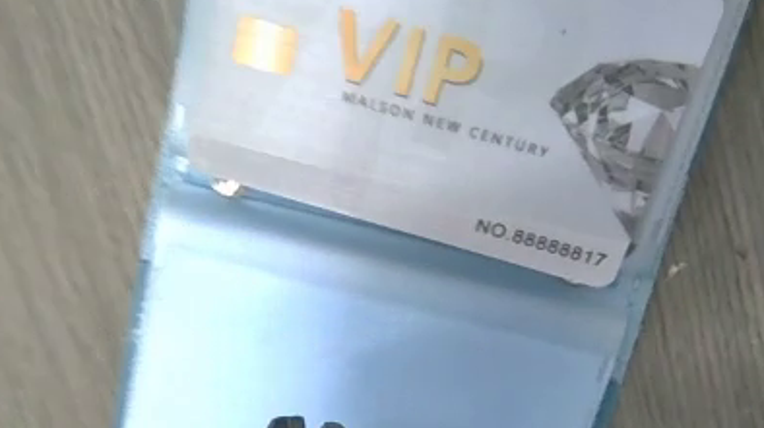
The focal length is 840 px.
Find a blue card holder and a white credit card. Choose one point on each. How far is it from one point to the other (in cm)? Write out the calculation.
Blue card holder: at (315, 316), depth: about 17.0 cm
White credit card: at (452, 74), depth: about 15.0 cm
Difference across the image: about 4.9 cm
Depth difference = 17.0 - 15.0 = 2.0 cm
Straight-line distance = sqrt(difference across the image^2 + depth difference^2) = sqrt(4.9^2 + 2.0^2) = 5.3 cm
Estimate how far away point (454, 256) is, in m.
0.161
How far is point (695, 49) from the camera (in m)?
0.141
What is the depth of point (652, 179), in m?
0.149
